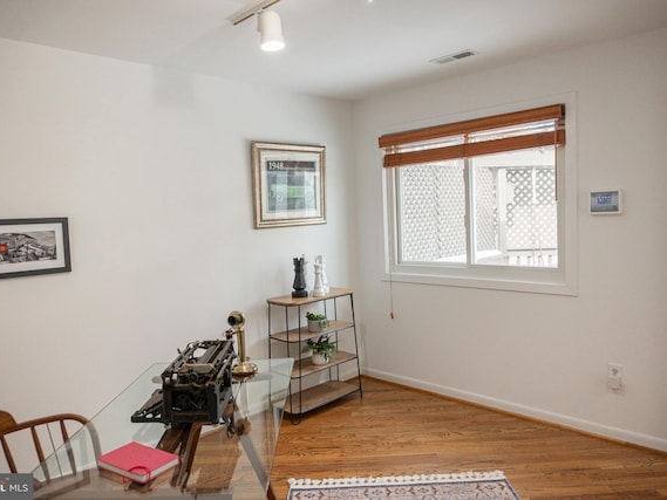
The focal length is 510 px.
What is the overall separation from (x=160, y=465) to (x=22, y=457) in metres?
1.66

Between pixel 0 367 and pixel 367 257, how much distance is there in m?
2.74

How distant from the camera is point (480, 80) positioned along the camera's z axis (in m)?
3.52

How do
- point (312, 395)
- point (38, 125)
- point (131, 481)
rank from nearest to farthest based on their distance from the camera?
point (131, 481) < point (38, 125) < point (312, 395)

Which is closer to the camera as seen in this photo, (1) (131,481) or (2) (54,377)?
(1) (131,481)

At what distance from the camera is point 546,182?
3.34m

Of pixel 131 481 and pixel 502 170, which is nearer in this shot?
pixel 131 481

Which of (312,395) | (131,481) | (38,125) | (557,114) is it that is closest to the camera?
(131,481)

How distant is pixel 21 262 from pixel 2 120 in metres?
0.72

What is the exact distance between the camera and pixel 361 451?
10.1 feet

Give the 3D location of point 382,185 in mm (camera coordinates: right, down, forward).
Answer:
(405, -531, 4201)

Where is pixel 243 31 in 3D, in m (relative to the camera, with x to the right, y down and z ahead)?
(-0.45, -1.08, 2.51)

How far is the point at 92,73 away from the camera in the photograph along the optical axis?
2802 mm

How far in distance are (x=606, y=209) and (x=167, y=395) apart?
8.64ft

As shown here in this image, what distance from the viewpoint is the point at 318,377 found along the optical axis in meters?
4.11

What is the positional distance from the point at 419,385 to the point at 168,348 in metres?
1.99

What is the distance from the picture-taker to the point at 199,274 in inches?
131

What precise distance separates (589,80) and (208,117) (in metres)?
2.37

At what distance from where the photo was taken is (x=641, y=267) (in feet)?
9.57

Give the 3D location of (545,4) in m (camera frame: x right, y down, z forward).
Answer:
(0.98, -1.13, 2.36)

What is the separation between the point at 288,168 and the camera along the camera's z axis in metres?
3.80

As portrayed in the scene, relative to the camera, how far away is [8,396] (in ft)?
8.35

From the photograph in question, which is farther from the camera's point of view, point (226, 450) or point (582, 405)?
point (582, 405)
